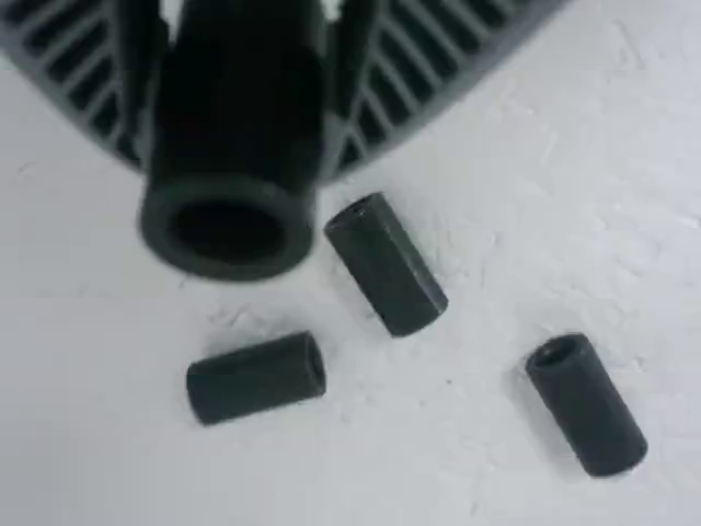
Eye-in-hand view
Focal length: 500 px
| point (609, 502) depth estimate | 224 mm. |
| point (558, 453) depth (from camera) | 233 mm. |
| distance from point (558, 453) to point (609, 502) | 29 mm. |
